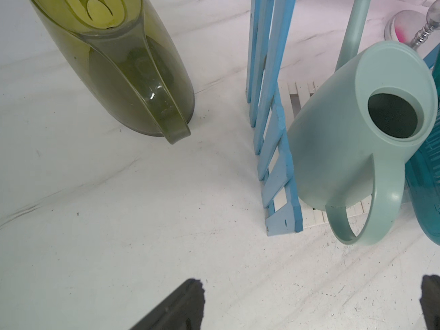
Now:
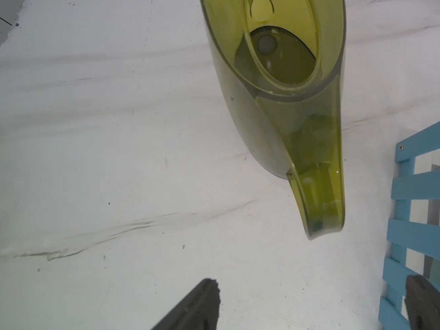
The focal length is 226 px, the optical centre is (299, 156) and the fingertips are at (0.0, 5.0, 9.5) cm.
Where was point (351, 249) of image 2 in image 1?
[230, 169]
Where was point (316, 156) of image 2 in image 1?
[145, 75]
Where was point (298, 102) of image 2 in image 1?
[117, 38]
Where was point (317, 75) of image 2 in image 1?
[127, 20]
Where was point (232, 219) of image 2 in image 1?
[121, 179]
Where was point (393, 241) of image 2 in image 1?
[260, 154]
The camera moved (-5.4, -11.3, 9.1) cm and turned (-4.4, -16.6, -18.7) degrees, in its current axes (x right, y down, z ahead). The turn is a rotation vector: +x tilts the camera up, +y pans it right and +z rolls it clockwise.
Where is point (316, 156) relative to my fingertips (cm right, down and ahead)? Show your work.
Match in image 1: (145, 75)
Lens distortion: small
Corrected for the turn = (145, 75) rotated by (4.4, 16.6, 18.7) degrees = (254, 34)
Parallax in y = 34 - 156 = -122 px
Pixels from centre = 34 - 156 = -122 px
Depth = (focal length * move down - pixels from centre * move ahead) / parallax = (226 * (-11.3) - (-122) * 9.1) / (-122) = (-2553.8 - (-1110.2)) / (-122) = -1443.6 / (-122) = 11.8 cm
Right of the camera = (x - centre x) * depth / focal length = (316 - 299) * 11.8 / 226 = 0.9 cm
Down from the camera = (y - centre y) * depth / focal length = (156 - 156) * 11.8 / 226 = 0.0 cm
From the fingertips = (right, down, depth) - fingertips = (0.9, 0.0, 11.8) - (0.0, 5.0, 9.5) = (0.9, -5.0, 2.3) cm
Between the fingers? no
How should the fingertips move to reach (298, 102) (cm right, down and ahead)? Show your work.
Match in image 1: (117, 38)
Lens distortion: small, but non-square pixels can throw off triangulation
Depth ≈ 11.5 cm
Right of the camera ≈ -0.1 cm
Down from the camera ≈ -2.5 cm
From the fingertips = (right, down, depth) - fingertips = (-0.1, -2.5, 11.5) - (0.0, 5.0, 9.5) = (-0.1, -7.5, 2.0) cm
Between the fingers? no
